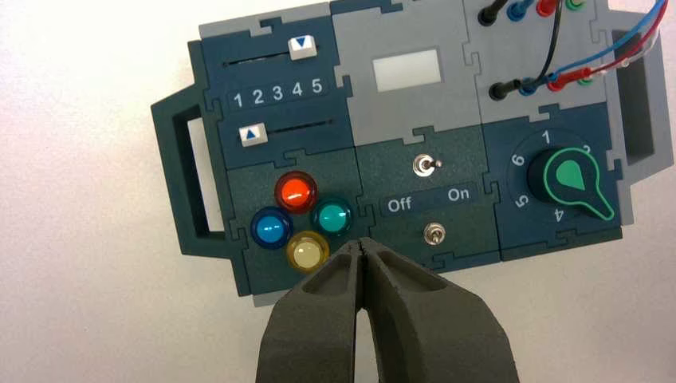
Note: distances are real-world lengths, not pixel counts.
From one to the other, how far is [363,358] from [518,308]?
6.76 inches

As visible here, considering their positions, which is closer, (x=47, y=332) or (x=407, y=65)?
(x=407, y=65)

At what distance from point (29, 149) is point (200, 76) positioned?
0.747 ft

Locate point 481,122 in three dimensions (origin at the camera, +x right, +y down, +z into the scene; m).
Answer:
(0.109, -0.054, 0.262)

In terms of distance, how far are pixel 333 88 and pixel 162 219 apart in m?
0.224

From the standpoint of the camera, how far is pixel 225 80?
0.255 meters

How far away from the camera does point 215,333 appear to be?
360 mm

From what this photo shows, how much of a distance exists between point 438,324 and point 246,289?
220mm

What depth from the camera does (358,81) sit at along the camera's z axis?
25.8cm

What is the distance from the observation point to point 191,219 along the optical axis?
0.262m

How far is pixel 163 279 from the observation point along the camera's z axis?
0.354 m

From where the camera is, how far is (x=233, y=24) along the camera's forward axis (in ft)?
0.829

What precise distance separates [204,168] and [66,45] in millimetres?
179

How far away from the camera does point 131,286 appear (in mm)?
354

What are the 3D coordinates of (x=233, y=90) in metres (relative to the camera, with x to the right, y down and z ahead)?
(-0.077, -0.076, 0.256)

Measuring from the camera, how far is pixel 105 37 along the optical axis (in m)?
0.334

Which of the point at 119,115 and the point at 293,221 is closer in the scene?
the point at 293,221

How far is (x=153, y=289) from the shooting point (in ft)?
1.164

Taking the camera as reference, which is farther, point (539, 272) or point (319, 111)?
point (539, 272)

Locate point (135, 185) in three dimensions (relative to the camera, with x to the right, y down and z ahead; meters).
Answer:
(-0.203, -0.008, 0.346)
